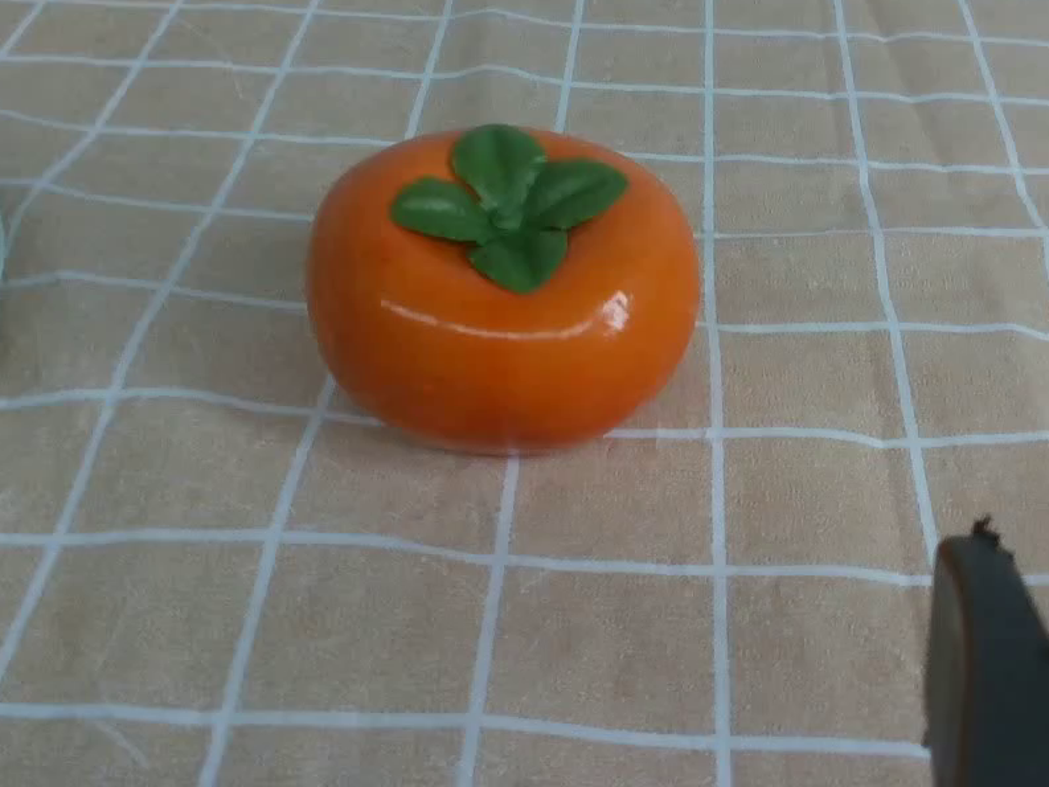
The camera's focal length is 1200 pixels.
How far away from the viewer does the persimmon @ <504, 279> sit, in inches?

9.8 in

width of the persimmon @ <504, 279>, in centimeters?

8.6 cm

